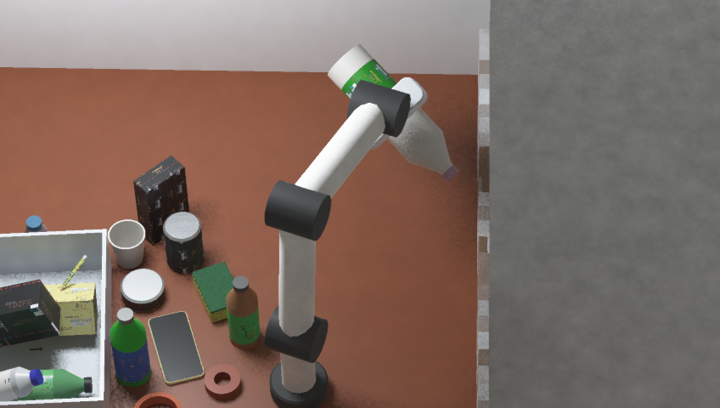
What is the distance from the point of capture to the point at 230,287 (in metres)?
4.965

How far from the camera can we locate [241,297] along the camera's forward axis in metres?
4.812

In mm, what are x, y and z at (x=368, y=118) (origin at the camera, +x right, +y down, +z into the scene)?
(15, -154, 4623)

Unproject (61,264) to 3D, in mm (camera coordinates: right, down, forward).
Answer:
(-583, 119, 5021)

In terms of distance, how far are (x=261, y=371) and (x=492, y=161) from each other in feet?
4.939

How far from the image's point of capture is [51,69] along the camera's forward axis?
537.7cm

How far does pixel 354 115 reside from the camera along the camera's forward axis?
463.4 centimetres

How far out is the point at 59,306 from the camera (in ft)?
15.981

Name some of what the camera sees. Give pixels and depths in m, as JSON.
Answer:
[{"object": "box", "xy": [160, 196], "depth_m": 4.992}, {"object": "bottle", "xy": [19, 382], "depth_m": 4.720}]

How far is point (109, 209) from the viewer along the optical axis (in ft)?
16.858

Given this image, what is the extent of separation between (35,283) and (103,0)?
0.707 metres

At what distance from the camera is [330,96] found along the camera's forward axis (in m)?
5.321

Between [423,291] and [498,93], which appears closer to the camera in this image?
[423,291]

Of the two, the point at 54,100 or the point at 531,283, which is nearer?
the point at 54,100

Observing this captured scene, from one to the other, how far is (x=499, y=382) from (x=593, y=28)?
3.689 feet

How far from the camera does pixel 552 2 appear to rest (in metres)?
6.570

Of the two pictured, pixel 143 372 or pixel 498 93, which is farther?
pixel 498 93

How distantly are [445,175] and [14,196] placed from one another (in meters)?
0.888
